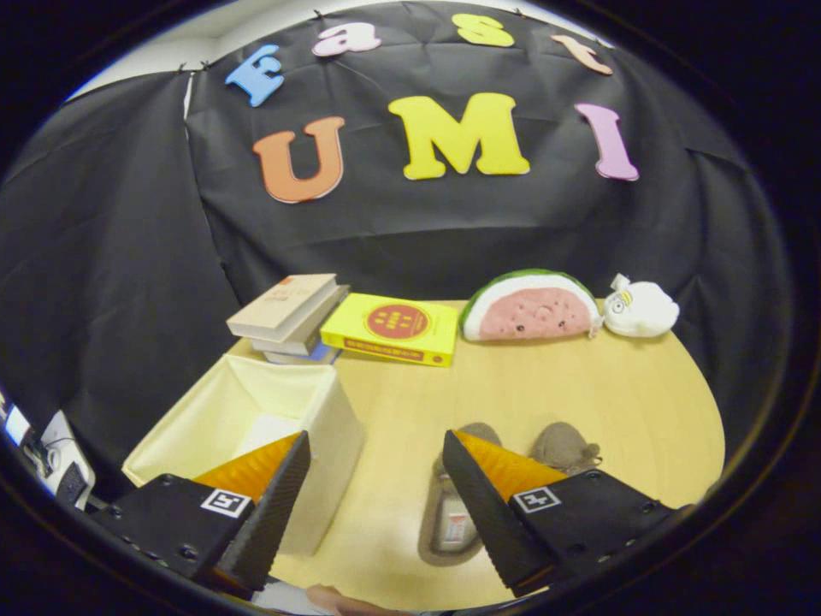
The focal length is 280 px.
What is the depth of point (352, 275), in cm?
90.0
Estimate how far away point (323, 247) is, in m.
0.88
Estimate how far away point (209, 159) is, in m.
0.79
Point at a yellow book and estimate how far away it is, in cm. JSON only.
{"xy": [392, 329], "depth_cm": 54.9}
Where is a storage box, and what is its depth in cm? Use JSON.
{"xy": [238, 403], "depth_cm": 34.6}
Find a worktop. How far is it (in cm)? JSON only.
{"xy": [554, 384], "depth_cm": 39.7}
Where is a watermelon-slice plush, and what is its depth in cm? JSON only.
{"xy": [529, 309], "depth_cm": 48.8}
